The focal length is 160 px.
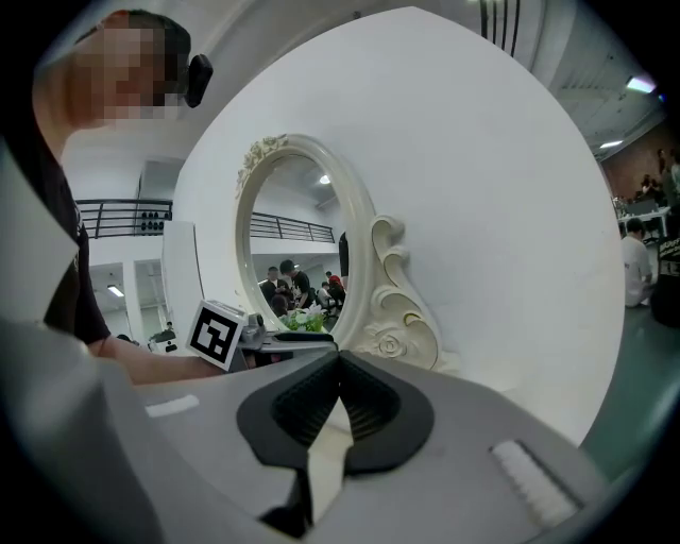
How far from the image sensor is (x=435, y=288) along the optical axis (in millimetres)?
254

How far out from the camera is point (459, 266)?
232 millimetres

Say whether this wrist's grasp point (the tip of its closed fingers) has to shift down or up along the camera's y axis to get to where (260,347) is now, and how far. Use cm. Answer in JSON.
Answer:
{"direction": "down", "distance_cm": 4.3}

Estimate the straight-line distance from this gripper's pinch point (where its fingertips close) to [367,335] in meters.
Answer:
0.23

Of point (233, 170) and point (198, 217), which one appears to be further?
point (198, 217)

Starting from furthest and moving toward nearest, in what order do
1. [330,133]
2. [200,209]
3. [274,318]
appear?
[200,209]
[274,318]
[330,133]

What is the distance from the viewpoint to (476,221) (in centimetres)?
21.4

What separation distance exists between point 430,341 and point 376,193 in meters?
0.29

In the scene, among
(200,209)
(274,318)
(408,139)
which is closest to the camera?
(408,139)

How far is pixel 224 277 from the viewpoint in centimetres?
70.8

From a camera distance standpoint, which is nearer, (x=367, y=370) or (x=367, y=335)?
(x=367, y=370)

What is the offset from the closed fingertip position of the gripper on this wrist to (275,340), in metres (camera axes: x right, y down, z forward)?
(-0.084, 0.046, 0.100)

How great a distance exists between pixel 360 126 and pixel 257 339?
0.45 meters

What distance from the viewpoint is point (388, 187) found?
279mm

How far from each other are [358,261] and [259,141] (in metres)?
0.50

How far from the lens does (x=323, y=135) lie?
0.33 m

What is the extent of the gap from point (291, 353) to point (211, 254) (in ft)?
3.15

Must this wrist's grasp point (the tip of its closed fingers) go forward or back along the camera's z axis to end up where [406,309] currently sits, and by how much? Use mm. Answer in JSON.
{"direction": "forward", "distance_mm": 165}

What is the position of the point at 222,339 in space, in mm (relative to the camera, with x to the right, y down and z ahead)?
(-135, 79, 151)

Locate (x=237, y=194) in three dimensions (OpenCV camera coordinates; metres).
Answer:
(-0.382, -0.281, 0.505)

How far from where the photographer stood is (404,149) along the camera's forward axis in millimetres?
256

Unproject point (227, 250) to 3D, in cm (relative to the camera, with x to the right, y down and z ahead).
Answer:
(-52.2, -9.4, 65.4)

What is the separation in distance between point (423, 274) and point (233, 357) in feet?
1.00

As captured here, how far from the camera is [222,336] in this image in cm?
15.2

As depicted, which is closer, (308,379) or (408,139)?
(308,379)

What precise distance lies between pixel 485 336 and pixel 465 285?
10.1cm

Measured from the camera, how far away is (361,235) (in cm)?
29.0
